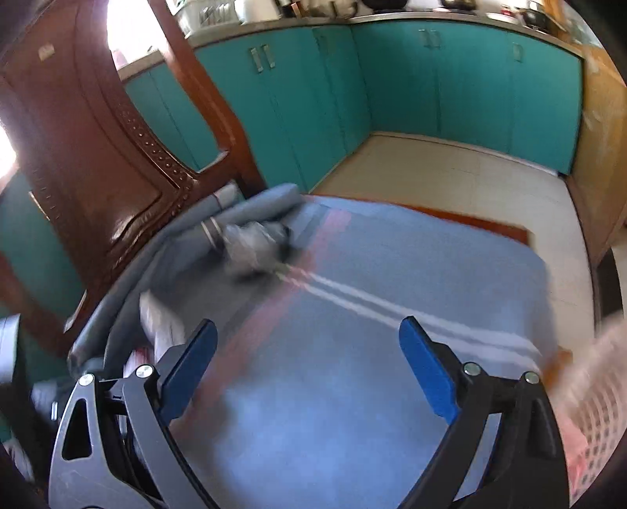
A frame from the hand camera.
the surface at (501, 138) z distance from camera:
0.864 m
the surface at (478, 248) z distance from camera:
0.186 m
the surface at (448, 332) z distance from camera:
0.153 m
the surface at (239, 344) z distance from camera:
0.205 m
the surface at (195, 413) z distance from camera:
0.165 m
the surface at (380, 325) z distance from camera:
0.178 m
